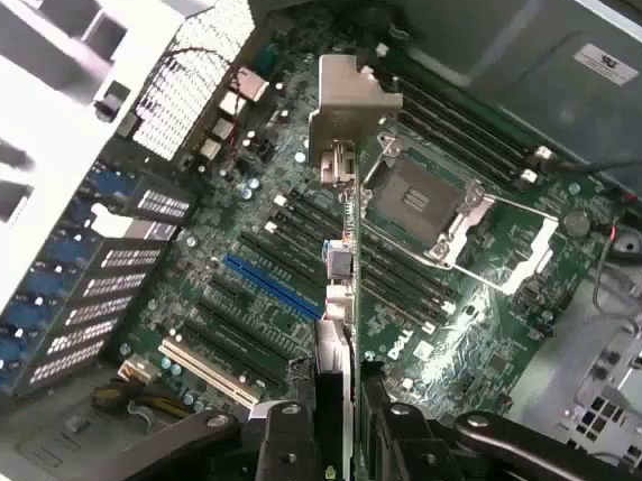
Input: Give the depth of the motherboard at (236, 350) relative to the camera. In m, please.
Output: Roughly 0.346 metres.
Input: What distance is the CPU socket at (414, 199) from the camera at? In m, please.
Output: That's 0.348 metres.
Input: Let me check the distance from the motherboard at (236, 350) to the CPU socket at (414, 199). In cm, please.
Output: The distance is about 18.4 centimetres.
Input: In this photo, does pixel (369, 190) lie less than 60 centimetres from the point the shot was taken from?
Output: Yep
